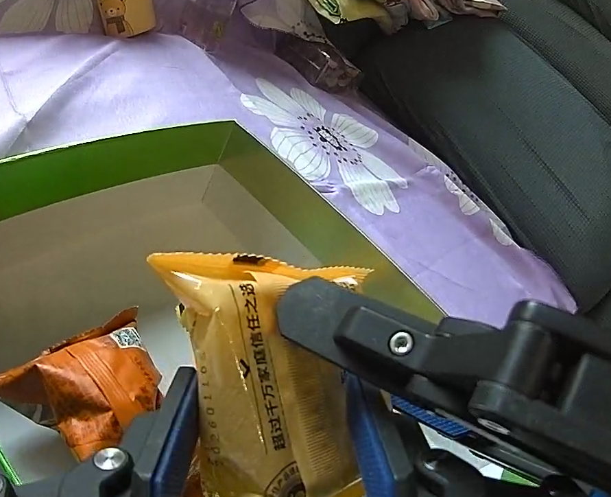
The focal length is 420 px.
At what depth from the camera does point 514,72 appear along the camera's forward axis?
71.0 centimetres

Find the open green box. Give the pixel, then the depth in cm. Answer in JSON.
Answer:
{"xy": [61, 169], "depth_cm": 17.4}

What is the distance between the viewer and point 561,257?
648mm

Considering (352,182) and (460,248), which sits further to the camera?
(460,248)

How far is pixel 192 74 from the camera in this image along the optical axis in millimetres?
426

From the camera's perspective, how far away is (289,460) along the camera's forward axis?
97 mm

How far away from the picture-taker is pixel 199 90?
410 millimetres

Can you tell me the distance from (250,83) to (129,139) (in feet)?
1.110

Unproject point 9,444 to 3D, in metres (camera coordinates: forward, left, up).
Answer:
(0.129, 0.122, -0.080)

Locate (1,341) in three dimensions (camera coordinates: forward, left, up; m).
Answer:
(0.156, 0.142, -0.042)

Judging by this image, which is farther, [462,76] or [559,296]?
[462,76]

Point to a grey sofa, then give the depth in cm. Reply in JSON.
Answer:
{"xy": [520, 98], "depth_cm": 69.7}

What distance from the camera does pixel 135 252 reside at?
235 millimetres

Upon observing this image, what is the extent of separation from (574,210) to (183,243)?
0.676m

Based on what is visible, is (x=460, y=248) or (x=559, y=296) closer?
(x=460, y=248)

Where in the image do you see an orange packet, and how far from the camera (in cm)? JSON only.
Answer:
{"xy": [90, 395], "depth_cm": 11.8}

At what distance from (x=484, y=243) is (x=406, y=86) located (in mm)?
365

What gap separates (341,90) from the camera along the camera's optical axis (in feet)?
2.225

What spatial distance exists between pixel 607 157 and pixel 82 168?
0.843 m

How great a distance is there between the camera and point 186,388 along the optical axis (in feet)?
0.320
